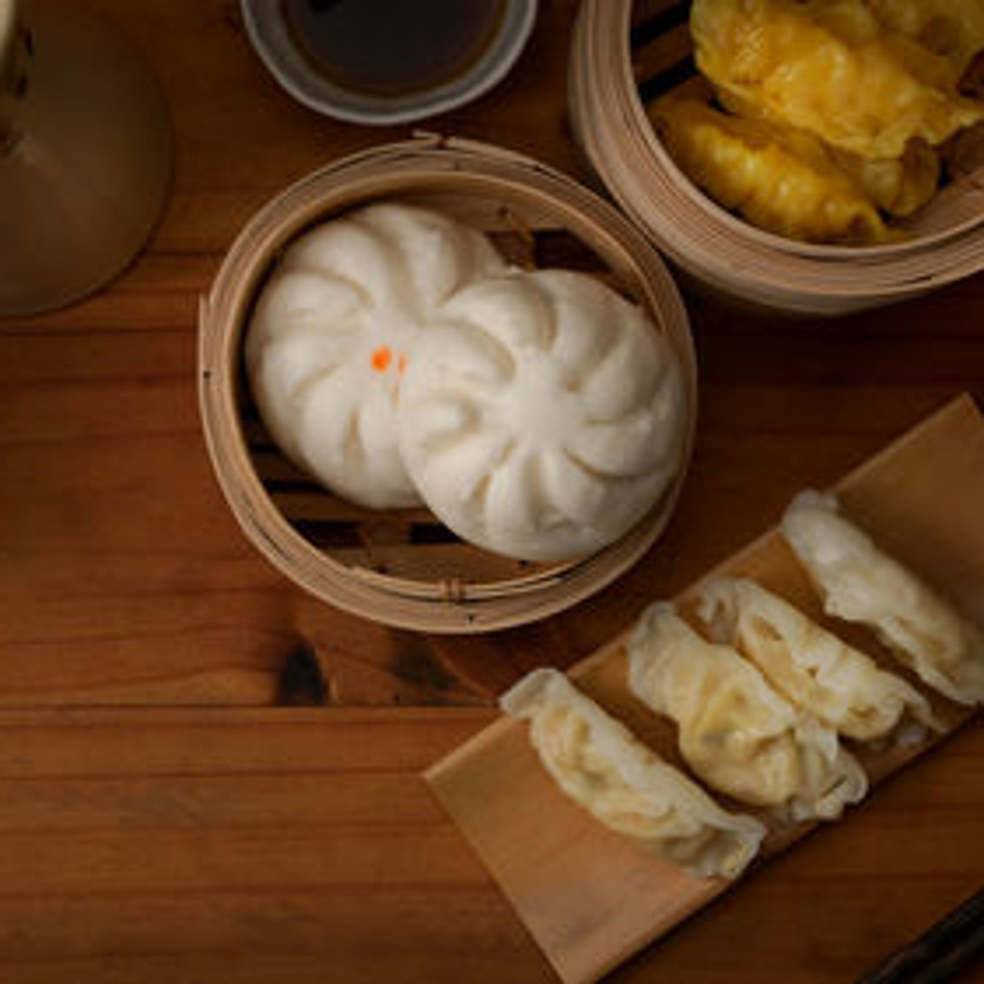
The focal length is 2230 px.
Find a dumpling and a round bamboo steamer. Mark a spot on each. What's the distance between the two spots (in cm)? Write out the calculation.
Dumpling: pixel (355, 341), depth ≈ 68.8 cm
Round bamboo steamer: pixel (418, 541), depth ≈ 73.5 cm
Difference in the image plane ≈ 6.6 cm
Depth difference = 73.5 − 68.8 = 4.7 cm
Total distance = √(difference in the image plane² + depth difference²) = √(6.6² + 4.7²) = 8.1 cm
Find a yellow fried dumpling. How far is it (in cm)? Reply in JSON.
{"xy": [768, 173], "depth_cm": 70.0}
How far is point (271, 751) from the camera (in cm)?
74.0
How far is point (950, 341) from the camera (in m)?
0.75
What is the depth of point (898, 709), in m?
0.71
